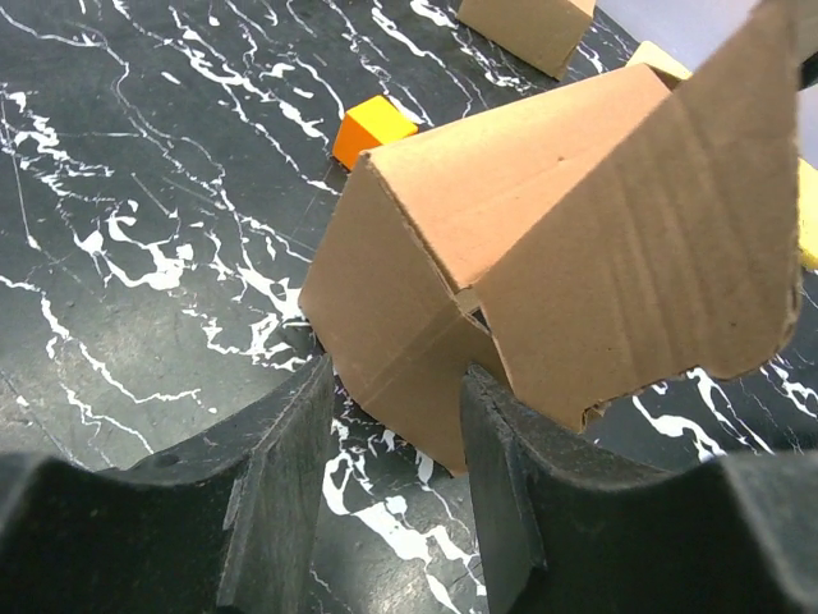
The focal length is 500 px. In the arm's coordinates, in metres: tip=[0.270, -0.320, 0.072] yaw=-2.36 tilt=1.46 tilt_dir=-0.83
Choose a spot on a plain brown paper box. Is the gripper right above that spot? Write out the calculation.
Plain brown paper box: at (611, 214)
Going straight down, the gripper lands at: (339, 435)
Offset right in the picture ≈ 0.017 m
Offset up in the picture ≈ 0.004 m
Picture right, in the arm's axes = (cos(yaw), sin(yaw)) = (cos(-2.36), sin(-2.36)) = (-0.710, -0.704)
Picture up, in the arm's axes = (-sin(yaw), cos(yaw)) = (0.704, -0.710)
Move = offset right × picture right + offset up × picture up = 0.017 × (-0.710, -0.704) + 0.004 × (0.704, -0.710) = (-0.009, -0.015) m
Goal = tip + move = (0.270, -0.320) + (-0.009, -0.015) = (0.261, -0.335) m
Length of the move = √((-0.009)² + (-0.015)²) = 0.017 m
Lined up (within 0.02 m)? 0.017 < 0.02, so yes
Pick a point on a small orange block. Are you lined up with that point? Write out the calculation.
Small orange block: at (371, 124)
Going straight down, the gripper lands at: (339, 435)
Offset right in the picture ≈ -0.005 m (measured in the arm's xy plane; from this camera angle, the point appears right of the landing spot)
Offset up in the picture ≈ 0.146 m
Picture right, in the arm's axes = (cos(yaw), sin(yaw)) = (cos(-2.36), sin(-2.36)) = (-0.710, -0.704)
Picture up, in the arm's axes = (-sin(yaw), cos(yaw)) = (0.704, -0.710)
Move = offset right × picture right + offset up × picture up = -0.005 × (-0.710, -0.704) + 0.146 × (0.704, -0.710) = (0.106, -0.100) m
Goal = tip + move = (0.270, -0.320) + (0.106, -0.100) = (0.376, -0.420) m
Length of the move = √(0.106² + (-0.100)²) = 0.146 m
Lined up (within 0.02 m)? 0.146 ≥ 0.02, so no
